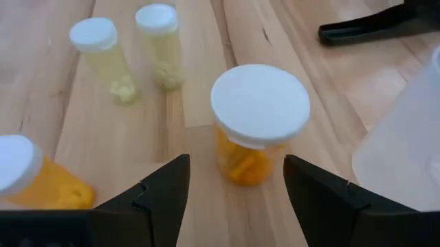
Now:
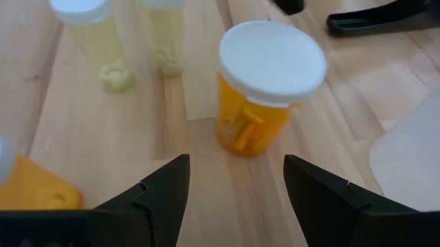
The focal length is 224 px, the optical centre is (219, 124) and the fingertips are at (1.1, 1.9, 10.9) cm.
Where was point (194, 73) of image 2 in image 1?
[193, 85]
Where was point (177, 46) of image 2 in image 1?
[176, 63]
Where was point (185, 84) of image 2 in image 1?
[185, 94]
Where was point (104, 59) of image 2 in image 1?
[113, 77]
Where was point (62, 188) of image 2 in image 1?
[80, 186]
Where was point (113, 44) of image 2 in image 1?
[120, 65]
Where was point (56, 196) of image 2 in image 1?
[74, 193]
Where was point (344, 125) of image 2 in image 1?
[329, 130]
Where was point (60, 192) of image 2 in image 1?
[77, 189]
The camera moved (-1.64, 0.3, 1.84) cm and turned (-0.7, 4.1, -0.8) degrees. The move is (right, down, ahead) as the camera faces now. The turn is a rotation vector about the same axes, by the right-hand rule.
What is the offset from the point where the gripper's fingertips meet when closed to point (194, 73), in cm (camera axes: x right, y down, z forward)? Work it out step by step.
Match in image 1: (193, 85)
Lens distortion: small
With the camera's turn undone = (193, 85) rotated by (0.7, -4.1, 0.8) degrees = (177, 81)
Disparity in x = 177 - 194 = -17 px
Pixels from centre = 177 - 219 = -42 px
Depth = (focal length * move right - pixels from centre * move ahead) / disparity = (224 * (-1.64) - (-42) * 1.84) / (-17) = (-367.36 - (-77.28)) / (-17) = -290.08 / (-17) = 17.1 cm
Right of the camera = (x - centre x) * depth / focal length = (194 - 219) * 17.1 / 224 = -1.9 cm
Down from the camera = (y - centre y) * depth / focal length = (73 - 124) * 17.1 / 224 = -3.9 cm
Offset = (right, down, depth) - fingertips = (-1.9, -3.9, 17.1) - (1.1, 1.9, 10.9) = (-3.0, -5.8, 6.2) cm
Would closing now pinch that exact spot? no
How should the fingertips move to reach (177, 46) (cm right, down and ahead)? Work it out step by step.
Match in image 1: (176, 63)
Lens distortion: small
With the camera's turn undone = (176, 63) rotated by (0.7, -4.1, 0.8) degrees = (160, 58)
Disparity in x = 160 - 177 = -17 px
Pixels from centre = 160 - 219 = -59 px
Depth = (focal length * move right - pixels from centre * move ahead) / disparity = (224 * (-1.64) - (-59) * 1.84) / (-17) = (-367.36 - (-108.56)) / (-17) = -258.8 / (-17) = 15.2 cm
Right of the camera = (x - centre x) * depth / focal length = (177 - 219) * 15.2 / 224 = -2.9 cm
Down from the camera = (y - centre y) * depth / focal length = (46 - 124) * 15.2 / 224 = -5.3 cm
Offset = (right, down, depth) - fingertips = (-2.9, -5.3, 15.2) - (1.1, 1.9, 10.9) = (-4.0, -7.2, 4.3) cm
Would closing now pinch that exact spot? no
